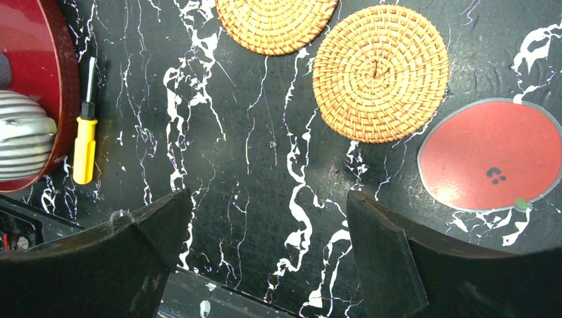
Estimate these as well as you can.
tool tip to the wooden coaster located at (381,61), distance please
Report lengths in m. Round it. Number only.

0.14

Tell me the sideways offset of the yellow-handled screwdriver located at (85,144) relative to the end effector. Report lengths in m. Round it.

0.21 left

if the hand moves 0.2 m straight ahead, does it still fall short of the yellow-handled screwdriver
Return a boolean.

False

